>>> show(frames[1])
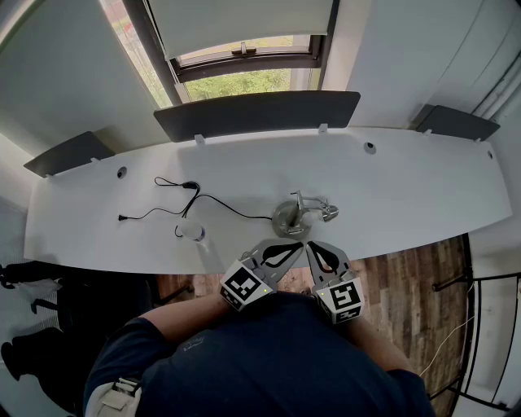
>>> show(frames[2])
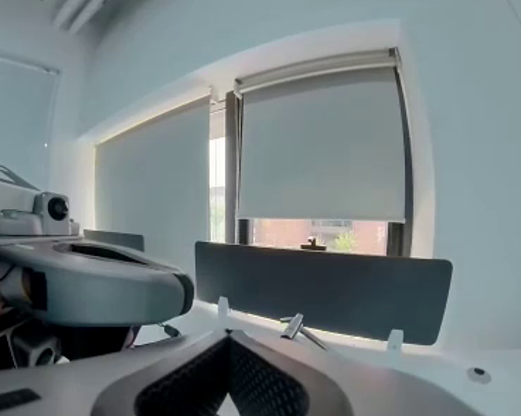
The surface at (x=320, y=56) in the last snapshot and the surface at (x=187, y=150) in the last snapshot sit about 779 mm from each other.
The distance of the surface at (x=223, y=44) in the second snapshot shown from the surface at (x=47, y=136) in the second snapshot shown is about 1572 mm.
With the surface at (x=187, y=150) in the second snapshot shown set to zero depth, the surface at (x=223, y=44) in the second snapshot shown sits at -264 mm.
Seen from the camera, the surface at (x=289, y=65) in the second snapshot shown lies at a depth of 886 mm.
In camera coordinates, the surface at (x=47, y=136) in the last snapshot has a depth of 1206 mm.
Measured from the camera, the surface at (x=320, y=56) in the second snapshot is 817 mm away.
